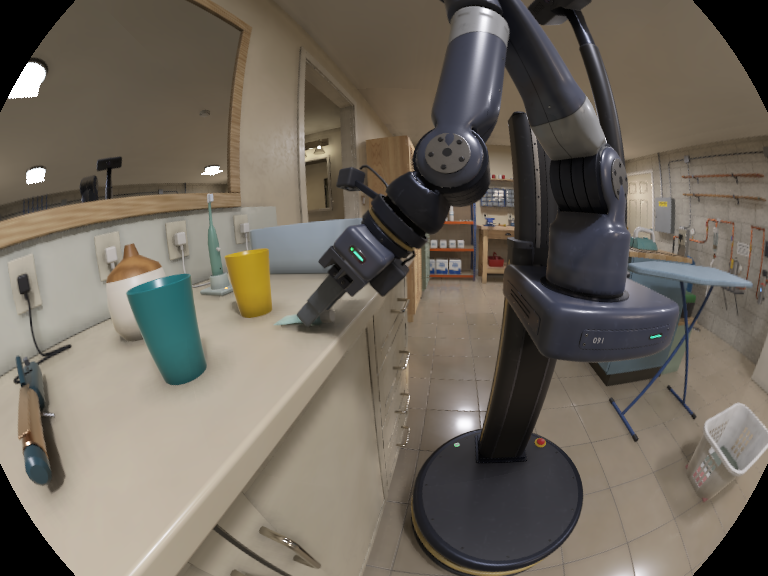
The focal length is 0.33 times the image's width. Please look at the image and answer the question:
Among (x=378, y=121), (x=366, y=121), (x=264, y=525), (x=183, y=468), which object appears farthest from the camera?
(x=378, y=121)

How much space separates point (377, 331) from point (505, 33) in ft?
1.884

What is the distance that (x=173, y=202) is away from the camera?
49.8 cm

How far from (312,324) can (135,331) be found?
0.284 m

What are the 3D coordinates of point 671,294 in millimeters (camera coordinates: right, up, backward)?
(1862, -42, -877)

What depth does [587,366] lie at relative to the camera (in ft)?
4.634

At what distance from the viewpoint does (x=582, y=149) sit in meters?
0.230

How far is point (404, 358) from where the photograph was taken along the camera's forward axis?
0.936 m

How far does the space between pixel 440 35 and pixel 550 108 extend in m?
1.631

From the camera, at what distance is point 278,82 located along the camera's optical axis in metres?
0.858

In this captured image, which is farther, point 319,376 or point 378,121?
point 378,121

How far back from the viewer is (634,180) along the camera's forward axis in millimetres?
2594

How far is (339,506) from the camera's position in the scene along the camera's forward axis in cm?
32.8

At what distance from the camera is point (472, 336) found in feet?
6.958

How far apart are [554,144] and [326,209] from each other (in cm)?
279.9

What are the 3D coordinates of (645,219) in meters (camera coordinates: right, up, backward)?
(4.341, 1.137, -2.499)

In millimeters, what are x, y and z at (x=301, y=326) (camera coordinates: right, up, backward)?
(-106, -49, -312)

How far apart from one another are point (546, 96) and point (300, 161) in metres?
1.186

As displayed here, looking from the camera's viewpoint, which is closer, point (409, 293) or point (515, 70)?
point (515, 70)

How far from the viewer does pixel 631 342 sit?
8.71 inches

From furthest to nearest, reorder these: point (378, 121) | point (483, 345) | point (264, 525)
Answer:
1. point (378, 121)
2. point (483, 345)
3. point (264, 525)

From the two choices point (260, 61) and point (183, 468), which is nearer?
point (183, 468)

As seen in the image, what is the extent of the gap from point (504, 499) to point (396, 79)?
272.1 centimetres
